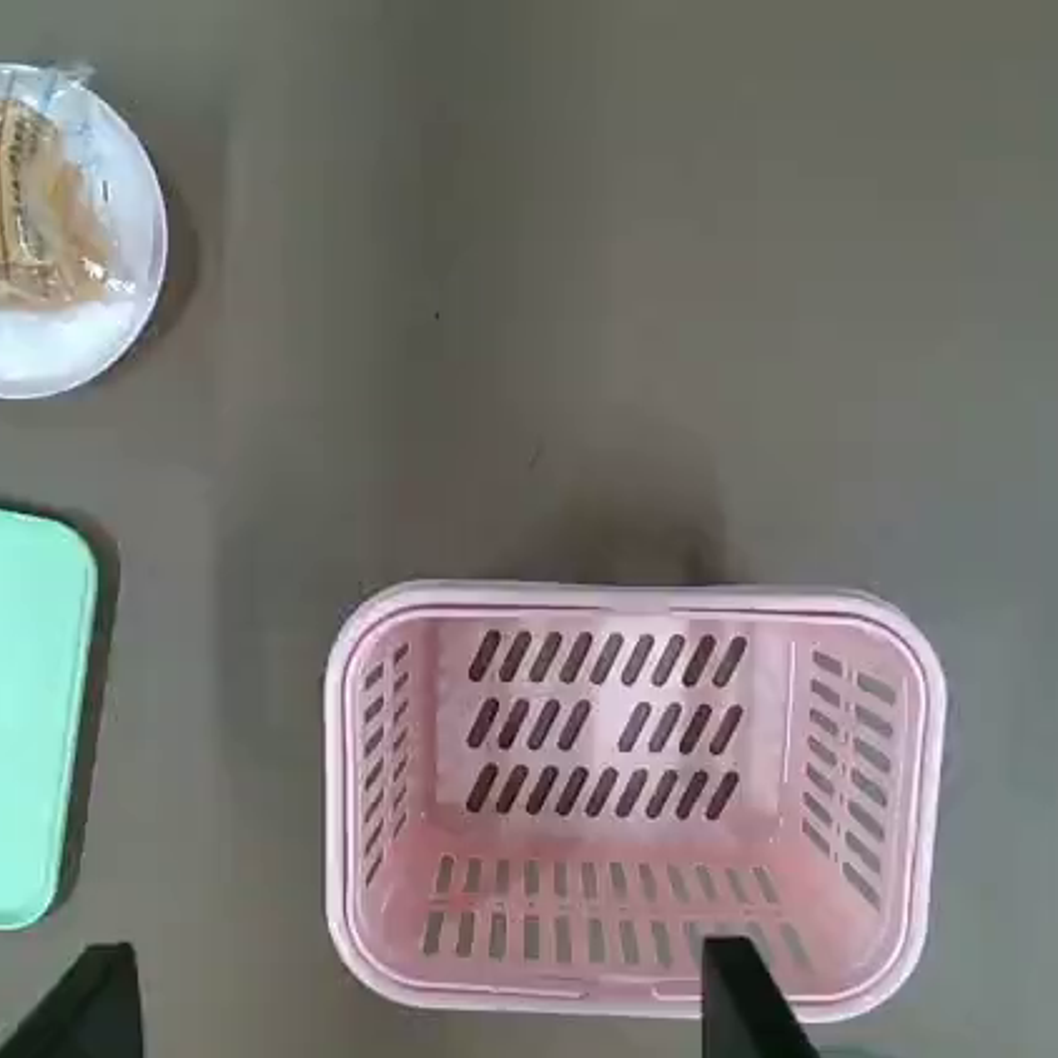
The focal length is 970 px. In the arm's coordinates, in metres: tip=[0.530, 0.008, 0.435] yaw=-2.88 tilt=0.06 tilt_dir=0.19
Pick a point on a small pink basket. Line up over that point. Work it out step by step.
Small pink basket: at (587, 778)
Going straight down, the gripper lands at: (512, 617)
Offset right in the image ≈ 0.045 m
Offset up in the image ≈ -0.099 m
Image right, in the arm's axes = (cos(yaw), sin(yaw)) = (cos(-2.88), sin(-2.88)) = (-0.966, -0.259)
Image up, in the arm's axes = (-sin(yaw), cos(yaw)) = (0.259, -0.966)
Move = offset right × image right + offset up × image up = 0.045 × (-0.966, -0.259) + (-0.099) × (0.259, -0.966) = (-0.069, 0.084) m
Target = tip + move = (0.530, 0.008) + (-0.069, 0.084) = (0.461, 0.092) m
Length of the move = √((-0.069)² + 0.084²) = 0.109 m
Lined up before moving (within 0.02 m)? 0.109 ≥ 0.02, so no
